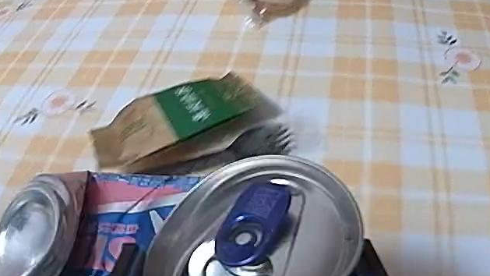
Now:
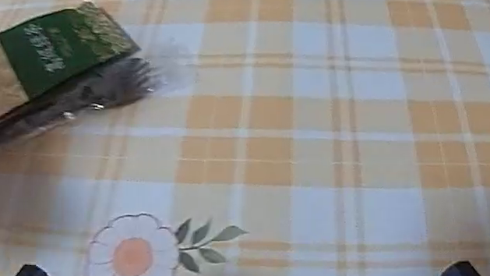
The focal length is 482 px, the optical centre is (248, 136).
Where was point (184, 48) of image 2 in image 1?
[313, 119]
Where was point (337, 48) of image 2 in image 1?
[434, 127]
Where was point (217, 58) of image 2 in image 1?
[341, 129]
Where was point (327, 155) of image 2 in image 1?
[428, 210]
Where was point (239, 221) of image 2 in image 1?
hidden
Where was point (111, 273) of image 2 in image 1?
out of view
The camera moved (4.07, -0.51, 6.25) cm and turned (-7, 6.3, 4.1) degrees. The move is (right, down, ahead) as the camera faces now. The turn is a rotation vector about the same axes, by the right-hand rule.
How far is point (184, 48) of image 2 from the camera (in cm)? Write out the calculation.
Same point in image 1: (313, 119)
Lens distortion: small
Without the rotation = (313, 119) rotated by (7, -6.3, -4.1) degrees = (257, 57)
Parallax in x = 257 − 184 = 73 px
Pixels from centre = 257 − 248 = 9 px
Depth = (focal length × move right − pixels from centre × move ahead) ÷ parallax = (482 × 4.07 − 9 × 6.25) ÷ 73 = (1961.74 − 56.25) ÷ 73 = 1905.49 ÷ 73 = 26.1 cm
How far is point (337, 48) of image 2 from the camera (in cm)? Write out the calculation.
Same point in image 1: (434, 127)
Lens distortion: too large to triangulate
Estimated depth ≈ 24.7 cm
